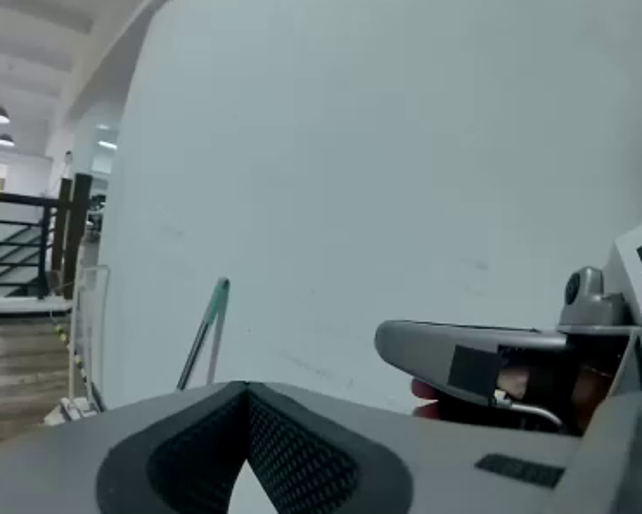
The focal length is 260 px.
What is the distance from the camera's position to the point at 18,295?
1.302 meters

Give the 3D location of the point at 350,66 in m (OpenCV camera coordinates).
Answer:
(0.062, -0.297, 0.372)

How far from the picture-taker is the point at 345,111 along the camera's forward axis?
0.376 meters

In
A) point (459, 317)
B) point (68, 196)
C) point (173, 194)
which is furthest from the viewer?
point (68, 196)

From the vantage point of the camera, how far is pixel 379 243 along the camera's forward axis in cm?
34.5

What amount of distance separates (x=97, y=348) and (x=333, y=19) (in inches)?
57.46

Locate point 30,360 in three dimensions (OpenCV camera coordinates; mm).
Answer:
(-1694, 672, 882)

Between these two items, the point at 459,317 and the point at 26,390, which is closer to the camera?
the point at 459,317

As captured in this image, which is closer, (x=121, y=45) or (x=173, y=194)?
(x=173, y=194)

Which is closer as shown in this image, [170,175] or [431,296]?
[431,296]

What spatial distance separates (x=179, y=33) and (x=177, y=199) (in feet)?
2.293

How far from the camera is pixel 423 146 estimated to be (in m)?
0.321

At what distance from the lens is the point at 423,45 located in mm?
316

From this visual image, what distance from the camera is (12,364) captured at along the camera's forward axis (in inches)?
30.45

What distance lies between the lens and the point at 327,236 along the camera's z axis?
15.08 inches

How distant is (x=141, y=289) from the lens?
66.6 centimetres

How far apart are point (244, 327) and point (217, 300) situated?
0.249ft

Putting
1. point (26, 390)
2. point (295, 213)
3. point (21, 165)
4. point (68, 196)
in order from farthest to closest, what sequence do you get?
1. point (21, 165)
2. point (68, 196)
3. point (26, 390)
4. point (295, 213)

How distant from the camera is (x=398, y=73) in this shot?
1.100 ft

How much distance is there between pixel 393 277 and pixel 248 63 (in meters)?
0.537

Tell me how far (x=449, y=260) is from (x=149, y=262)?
2.381ft

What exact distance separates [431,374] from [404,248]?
0.753 ft

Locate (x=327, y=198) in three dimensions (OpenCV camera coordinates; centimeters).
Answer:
(1.2, -8.6, 38.6)
